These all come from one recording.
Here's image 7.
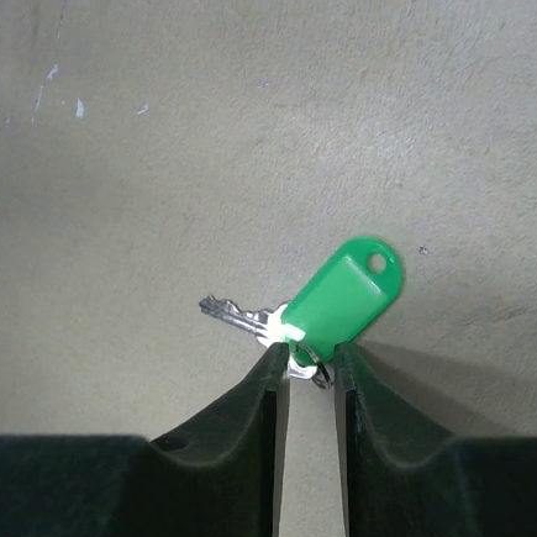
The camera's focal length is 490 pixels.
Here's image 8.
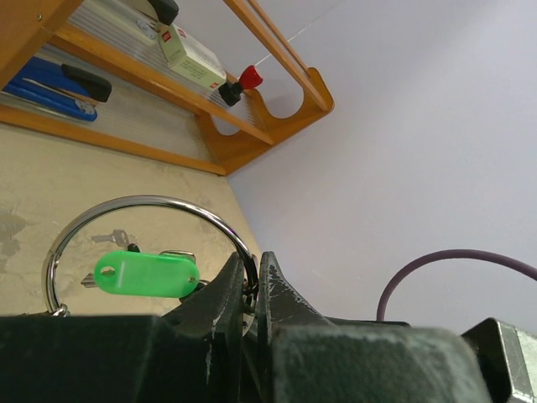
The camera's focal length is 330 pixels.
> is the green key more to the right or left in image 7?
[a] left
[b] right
[b] right
